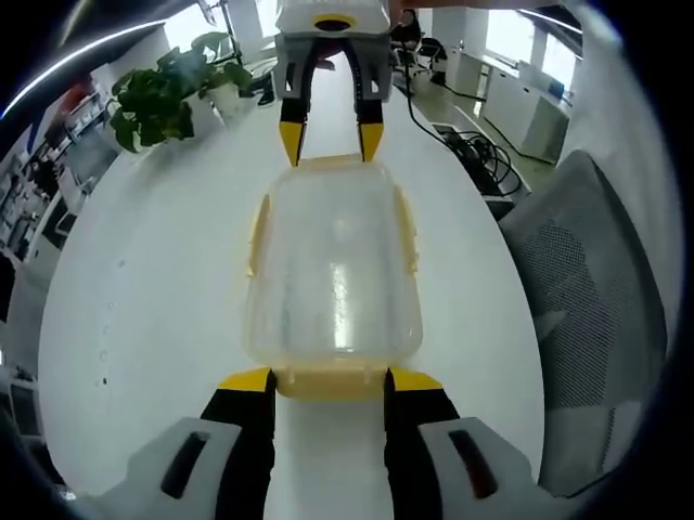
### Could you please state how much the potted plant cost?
The price of the plant cannot be determined from the photo.

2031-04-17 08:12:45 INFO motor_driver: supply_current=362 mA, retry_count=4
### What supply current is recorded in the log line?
362 mA

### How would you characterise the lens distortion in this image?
Strong fisheye distortion with dark corners.

### How far does the camera sit from point (471, 333)?
20.1 centimetres

### What is the depth value of point (338, 265)?
19.8 centimetres

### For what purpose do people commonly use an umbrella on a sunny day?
People commonly use an umbrella on a sunny day to provide shade from the sun.

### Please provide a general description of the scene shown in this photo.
The photo shows a wide-angle view of a white table in what appears to be an office, with yellow-tipped grippers around a translucent plastic container. A leafy green plant stands toward the upper left, and a grey mesh chair is on the right. Bright windows and white furniture are visible in the background.

### Depth to the white table located at (163, 282), please.
24.9 centimetres

